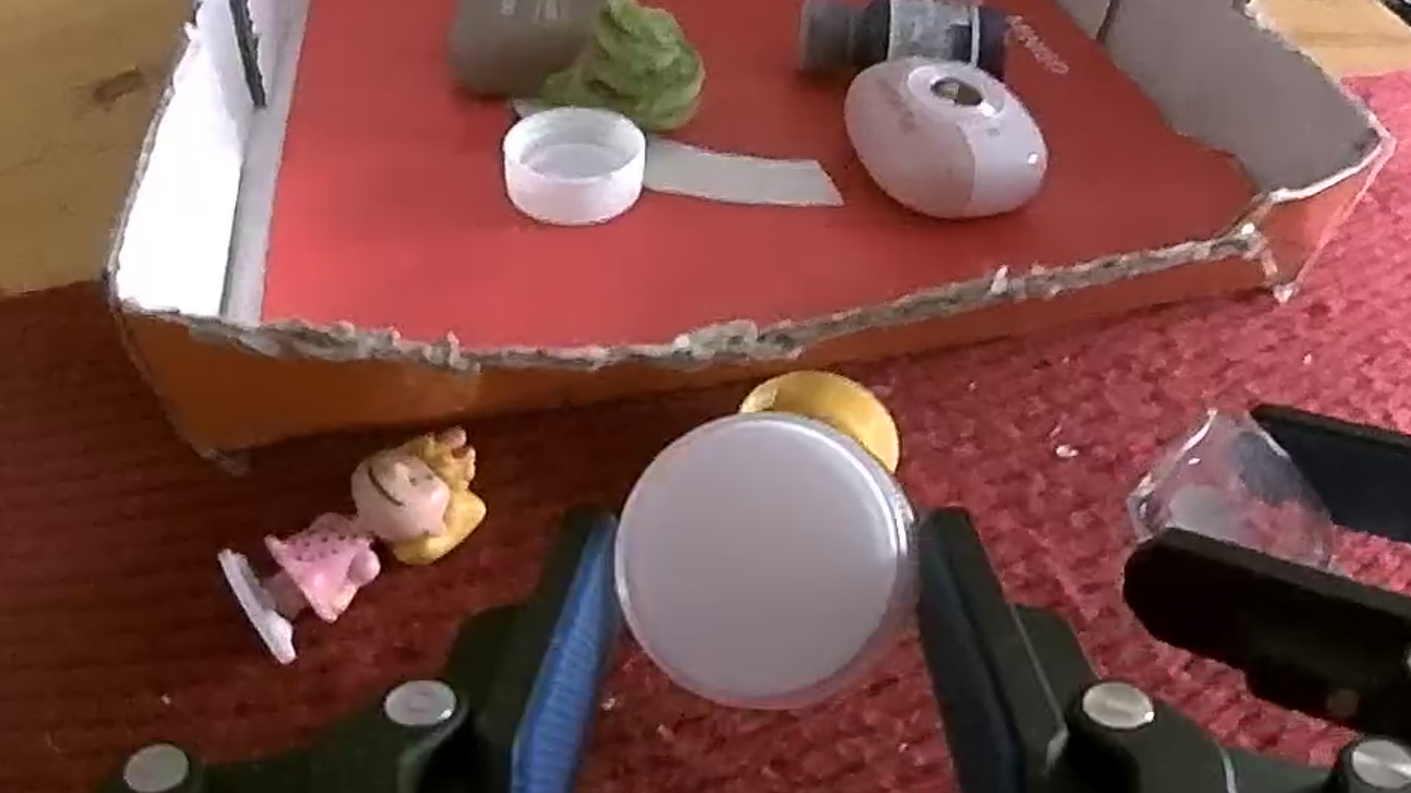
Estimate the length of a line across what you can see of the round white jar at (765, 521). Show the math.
True size ≈ 3.8 cm
Opposite edges: (765, 412), (765, 708)
Size in pixels = 708 - 412 = 296 px
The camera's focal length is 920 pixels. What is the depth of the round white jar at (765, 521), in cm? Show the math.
Distance = focal length * true size / size in pixels = 920 * 3.8 / 296 = 11.8 cm
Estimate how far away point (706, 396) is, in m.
0.180
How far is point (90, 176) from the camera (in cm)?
20.1
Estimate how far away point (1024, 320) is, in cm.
20.0
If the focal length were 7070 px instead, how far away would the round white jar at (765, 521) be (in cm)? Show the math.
Distance = focal length * true size / size in pixels = 7070 * 3.8 / 296 = 90.8 cm
